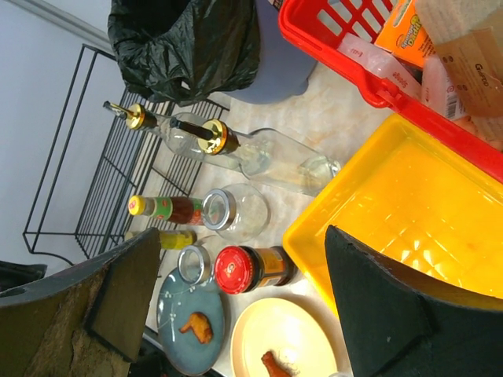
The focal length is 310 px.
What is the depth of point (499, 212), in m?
0.356
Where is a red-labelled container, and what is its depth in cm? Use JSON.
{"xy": [301, 27], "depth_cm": 29.9}
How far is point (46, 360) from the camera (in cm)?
6.5
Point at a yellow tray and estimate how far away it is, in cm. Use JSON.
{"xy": [405, 196], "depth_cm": 42.2}
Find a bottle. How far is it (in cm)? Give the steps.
Position in the image: (178, 210)
Opposite edges: (165, 219), (167, 197)
Span in the image = √((167 - 165)² + (219 - 197)²) = 22 px
True span ≈ 3.9 cm
Distance from the camera = focal length × true span / span in the image = 310 × 3.9 / 22 = 55.0 cm
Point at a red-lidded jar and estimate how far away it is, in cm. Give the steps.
Position in the image: (245, 269)
Opposite edges: (251, 248), (258, 287)
Span in the image = √((258 - 251)² + (287 - 248)²) = 40 px
True span ≈ 5.6 cm
Distance from the camera = focal length × true span / span in the image = 310 × 5.6 / 40 = 43.4 cm
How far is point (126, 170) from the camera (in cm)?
66.0
